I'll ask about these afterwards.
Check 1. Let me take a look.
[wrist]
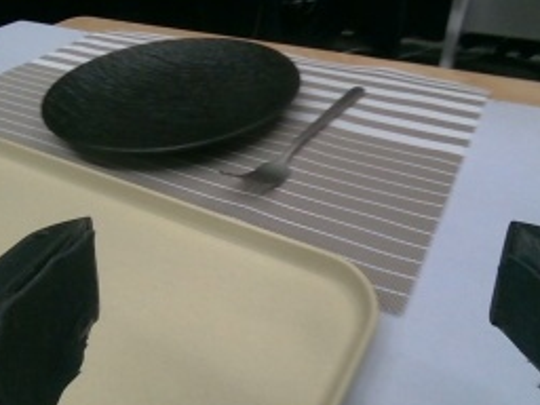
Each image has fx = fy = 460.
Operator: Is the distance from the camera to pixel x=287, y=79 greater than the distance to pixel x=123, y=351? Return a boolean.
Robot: true
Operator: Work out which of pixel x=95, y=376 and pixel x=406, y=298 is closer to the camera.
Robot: pixel x=95, y=376
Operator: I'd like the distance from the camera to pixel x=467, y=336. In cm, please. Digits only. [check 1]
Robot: 20.6
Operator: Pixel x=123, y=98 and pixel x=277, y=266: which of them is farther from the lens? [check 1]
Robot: pixel x=123, y=98
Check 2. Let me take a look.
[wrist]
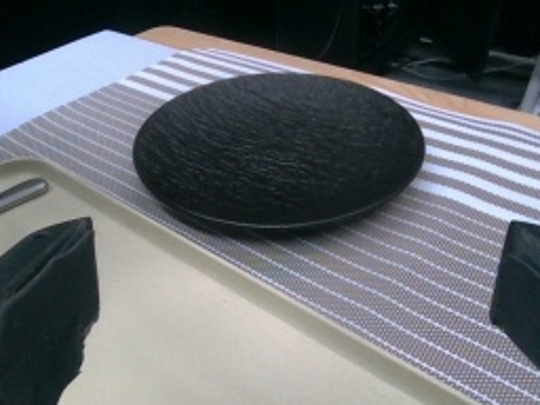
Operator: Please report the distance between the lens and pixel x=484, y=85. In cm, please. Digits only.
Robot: 182.6
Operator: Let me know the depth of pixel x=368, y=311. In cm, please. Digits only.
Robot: 24.1
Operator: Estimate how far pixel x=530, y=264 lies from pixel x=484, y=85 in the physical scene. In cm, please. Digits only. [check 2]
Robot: 196.9
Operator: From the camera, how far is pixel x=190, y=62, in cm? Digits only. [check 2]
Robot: 50.9
